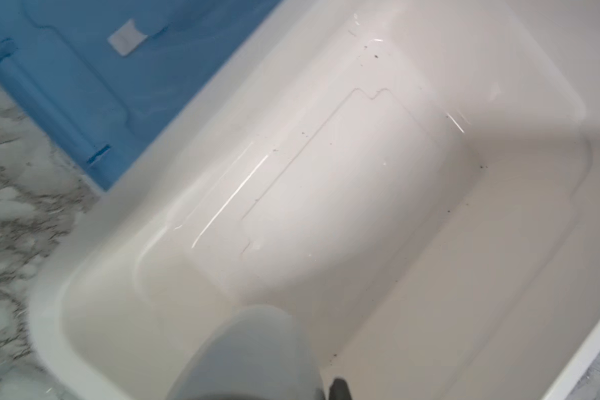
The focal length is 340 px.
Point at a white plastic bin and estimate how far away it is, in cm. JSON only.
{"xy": [442, 170], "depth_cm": 35.1}
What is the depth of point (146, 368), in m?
0.166
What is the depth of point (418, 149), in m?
0.346
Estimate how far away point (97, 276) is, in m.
0.159
